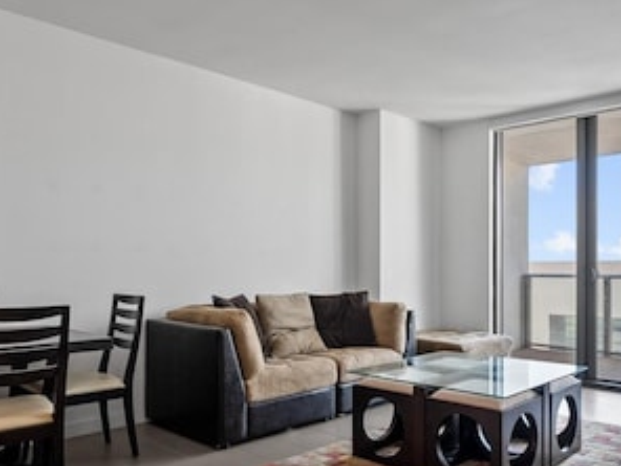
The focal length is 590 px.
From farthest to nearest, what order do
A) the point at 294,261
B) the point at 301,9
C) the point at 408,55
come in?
the point at 294,261 → the point at 408,55 → the point at 301,9

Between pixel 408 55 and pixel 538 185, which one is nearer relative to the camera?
pixel 408 55

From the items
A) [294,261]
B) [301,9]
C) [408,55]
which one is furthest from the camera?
[294,261]

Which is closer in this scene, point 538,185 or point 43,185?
point 43,185

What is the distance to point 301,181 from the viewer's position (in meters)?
5.25

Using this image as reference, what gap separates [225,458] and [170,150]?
2226mm

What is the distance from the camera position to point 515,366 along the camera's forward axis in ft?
11.4

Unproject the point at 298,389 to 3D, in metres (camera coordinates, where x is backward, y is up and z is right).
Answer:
(-3.82, -1.04, -0.06)

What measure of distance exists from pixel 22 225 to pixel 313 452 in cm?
219

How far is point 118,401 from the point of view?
4113 mm

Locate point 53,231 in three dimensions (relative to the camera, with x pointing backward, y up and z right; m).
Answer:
(-3.89, -0.02, -1.55)

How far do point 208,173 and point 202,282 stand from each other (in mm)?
821

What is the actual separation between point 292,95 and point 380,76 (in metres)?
0.90

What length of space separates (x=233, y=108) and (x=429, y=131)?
229 centimetres

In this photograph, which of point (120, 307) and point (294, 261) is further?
point (294, 261)

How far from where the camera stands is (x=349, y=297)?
4.94 metres

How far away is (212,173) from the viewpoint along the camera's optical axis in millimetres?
4648

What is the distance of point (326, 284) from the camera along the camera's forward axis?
540 centimetres

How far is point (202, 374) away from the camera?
3592mm

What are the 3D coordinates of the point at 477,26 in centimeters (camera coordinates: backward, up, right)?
(-361, 125, 103)

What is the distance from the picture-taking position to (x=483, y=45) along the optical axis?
390 cm

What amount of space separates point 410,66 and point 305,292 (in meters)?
2.05

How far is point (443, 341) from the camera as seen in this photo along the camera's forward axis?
4807mm
